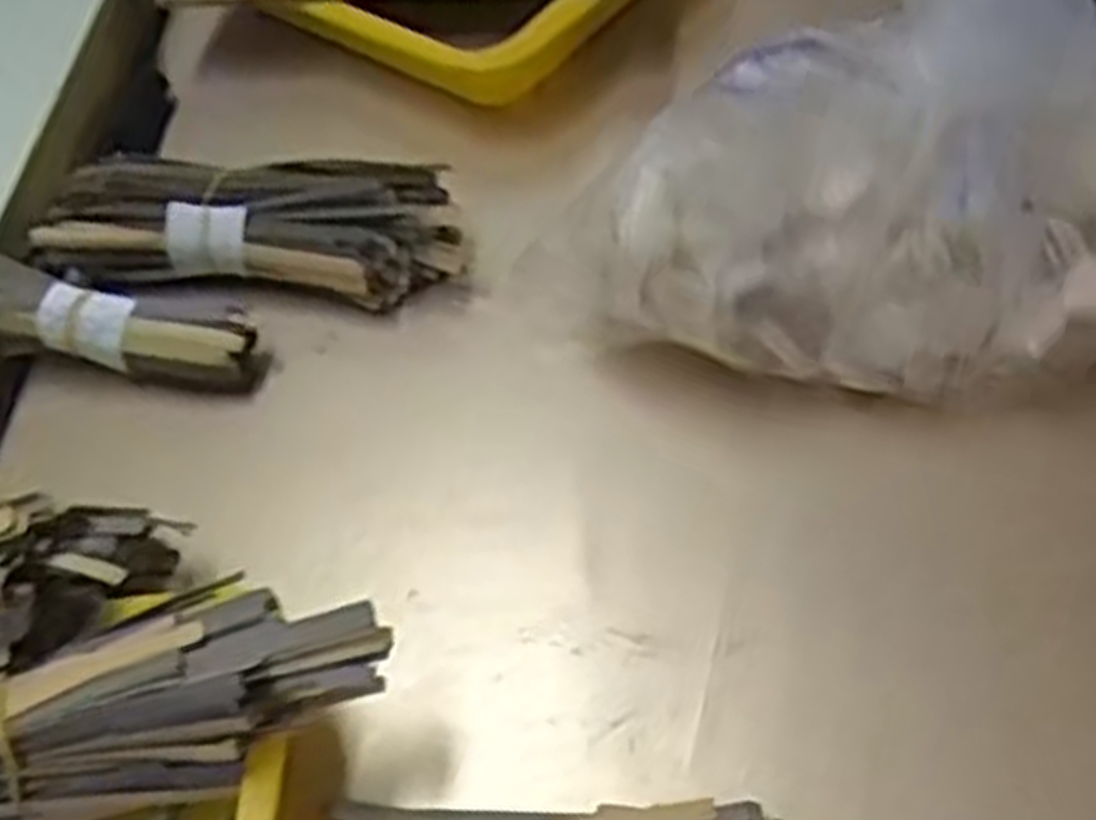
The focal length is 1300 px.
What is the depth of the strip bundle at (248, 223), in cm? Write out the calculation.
Opposite edges: (34, 223), (470, 253)
Physical size ≈ 21.1 cm
Apparent size = √((470 - 34)² + (253 - 223)²) = 437 px
Distance = focal length × physical size / apparent size = 1300 × 21.1 / 437 = 62.8 cm
